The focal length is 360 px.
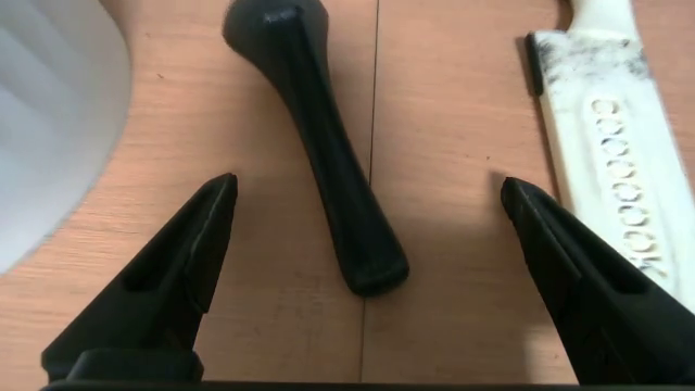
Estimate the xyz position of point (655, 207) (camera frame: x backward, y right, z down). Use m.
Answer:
(-0.129, 0.113, 0.005)

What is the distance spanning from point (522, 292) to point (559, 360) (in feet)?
0.085

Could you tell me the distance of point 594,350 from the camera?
79 millimetres

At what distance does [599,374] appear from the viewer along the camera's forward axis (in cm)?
7.7

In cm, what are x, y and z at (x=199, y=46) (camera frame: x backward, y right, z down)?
(-16.1, -6.7, -6.7)

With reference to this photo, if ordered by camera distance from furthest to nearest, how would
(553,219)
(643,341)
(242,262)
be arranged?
(242,262) → (553,219) → (643,341)

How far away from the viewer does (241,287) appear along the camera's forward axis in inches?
5.22

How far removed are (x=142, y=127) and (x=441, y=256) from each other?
5.28 inches

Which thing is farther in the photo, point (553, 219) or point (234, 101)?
point (234, 101)

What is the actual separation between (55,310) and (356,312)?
110mm

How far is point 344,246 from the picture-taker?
12.8 cm

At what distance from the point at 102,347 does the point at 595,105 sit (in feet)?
0.574

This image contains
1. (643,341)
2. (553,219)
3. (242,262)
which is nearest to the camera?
(643,341)

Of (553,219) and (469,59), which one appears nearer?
(553,219)

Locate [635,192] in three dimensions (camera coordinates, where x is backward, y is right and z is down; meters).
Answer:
(-0.131, 0.107, -0.001)

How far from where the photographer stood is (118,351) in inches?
2.30

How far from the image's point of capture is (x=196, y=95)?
154mm

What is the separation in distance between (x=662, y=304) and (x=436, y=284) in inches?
2.77

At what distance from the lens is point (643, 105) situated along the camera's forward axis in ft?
0.462

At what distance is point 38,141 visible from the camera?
0.116 m

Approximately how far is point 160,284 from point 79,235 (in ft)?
0.283

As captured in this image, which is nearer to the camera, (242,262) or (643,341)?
(643,341)

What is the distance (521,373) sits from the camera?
4.98 inches
